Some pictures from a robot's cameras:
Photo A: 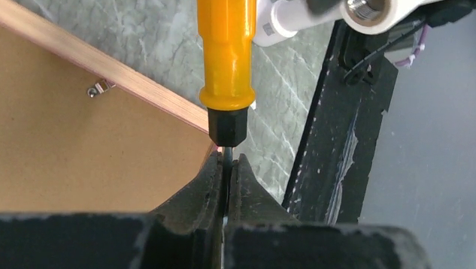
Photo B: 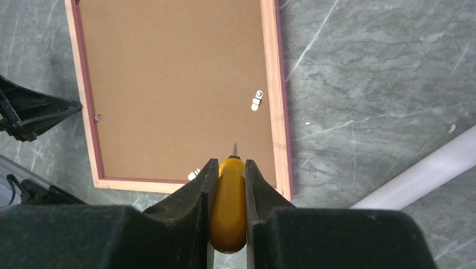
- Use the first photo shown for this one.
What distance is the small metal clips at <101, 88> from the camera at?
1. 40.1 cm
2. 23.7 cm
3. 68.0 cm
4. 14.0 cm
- 2
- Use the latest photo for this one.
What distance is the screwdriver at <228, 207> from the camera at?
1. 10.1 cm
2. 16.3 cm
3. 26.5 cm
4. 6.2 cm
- 1
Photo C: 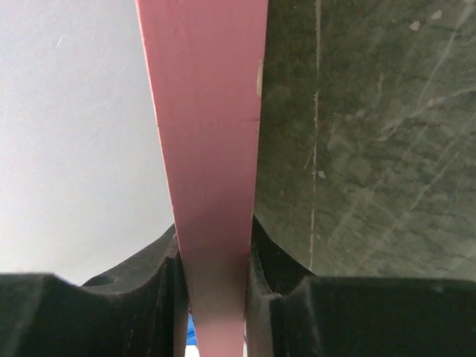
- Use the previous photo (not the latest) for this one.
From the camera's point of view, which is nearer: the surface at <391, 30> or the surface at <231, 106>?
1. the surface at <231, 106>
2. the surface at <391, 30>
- 2
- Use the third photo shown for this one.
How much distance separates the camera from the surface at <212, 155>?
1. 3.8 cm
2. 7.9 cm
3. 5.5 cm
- 2
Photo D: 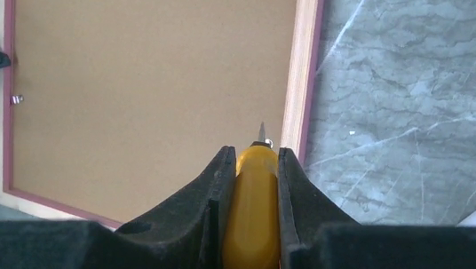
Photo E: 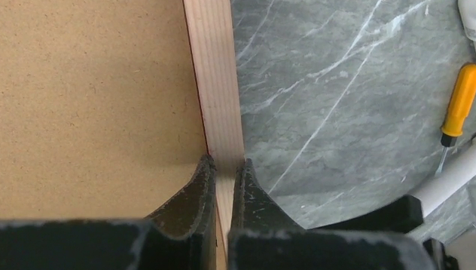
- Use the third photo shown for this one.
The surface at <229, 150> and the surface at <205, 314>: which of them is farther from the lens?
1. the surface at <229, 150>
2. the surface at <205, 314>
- 2
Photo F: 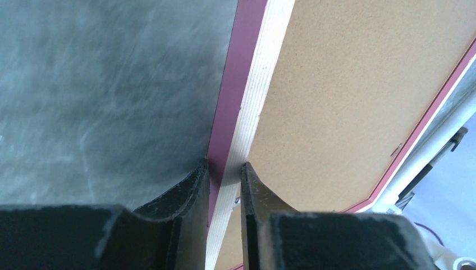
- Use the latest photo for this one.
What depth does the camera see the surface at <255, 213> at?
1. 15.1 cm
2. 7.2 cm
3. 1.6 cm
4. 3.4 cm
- 2
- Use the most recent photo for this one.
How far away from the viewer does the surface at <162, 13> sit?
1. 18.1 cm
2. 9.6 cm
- 2
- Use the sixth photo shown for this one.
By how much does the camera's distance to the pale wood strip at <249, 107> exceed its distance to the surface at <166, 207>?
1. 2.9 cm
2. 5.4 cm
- 2
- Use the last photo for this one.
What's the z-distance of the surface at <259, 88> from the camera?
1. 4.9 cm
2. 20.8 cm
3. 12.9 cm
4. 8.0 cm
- 3
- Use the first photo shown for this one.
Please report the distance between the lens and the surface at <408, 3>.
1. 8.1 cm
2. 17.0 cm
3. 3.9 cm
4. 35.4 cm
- 2
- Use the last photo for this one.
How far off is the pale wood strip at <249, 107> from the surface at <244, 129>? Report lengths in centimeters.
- 1.3 cm
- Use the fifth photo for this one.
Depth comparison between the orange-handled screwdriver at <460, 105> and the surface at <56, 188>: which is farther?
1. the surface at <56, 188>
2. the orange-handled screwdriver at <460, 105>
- 2
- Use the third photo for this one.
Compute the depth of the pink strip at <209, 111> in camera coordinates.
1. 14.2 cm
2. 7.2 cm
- 2
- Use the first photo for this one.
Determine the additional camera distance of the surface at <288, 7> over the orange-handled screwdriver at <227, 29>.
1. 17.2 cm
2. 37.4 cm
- 1
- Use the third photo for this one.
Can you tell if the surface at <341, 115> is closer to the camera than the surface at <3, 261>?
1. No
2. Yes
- 2
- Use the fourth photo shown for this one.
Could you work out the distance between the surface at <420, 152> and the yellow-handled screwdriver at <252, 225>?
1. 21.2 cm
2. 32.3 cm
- 1
